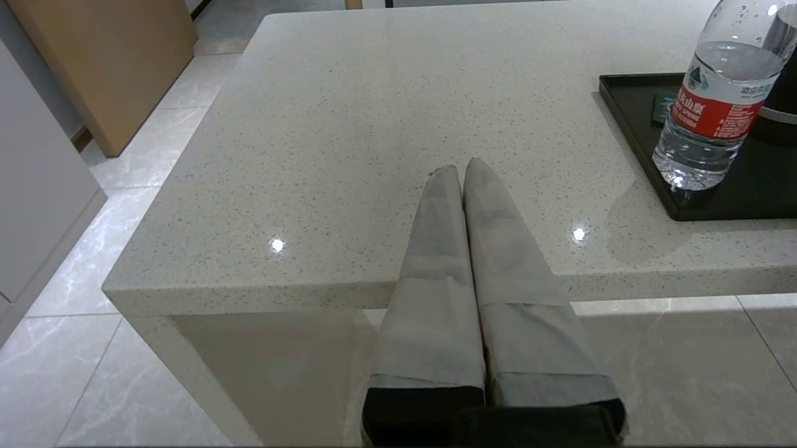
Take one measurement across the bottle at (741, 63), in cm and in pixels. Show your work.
True size ≈ 6.5 cm
Endpoints: (697, 40), (774, 81)
Apparent size = sqrt((774 - 697)^2 + (81 - 40)^2) = 87 px
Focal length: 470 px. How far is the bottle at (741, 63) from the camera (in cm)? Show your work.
Distance from the camera = focal length * true size / apparent size = 470 * 6.5 / 87 = 35.1 cm
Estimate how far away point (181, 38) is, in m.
2.693
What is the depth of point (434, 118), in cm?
55.2
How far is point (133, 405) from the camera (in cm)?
121.2
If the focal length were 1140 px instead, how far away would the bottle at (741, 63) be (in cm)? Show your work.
Distance from the camera = focal length * true size / apparent size = 1140 * 6.5 / 87 = 85.2 cm
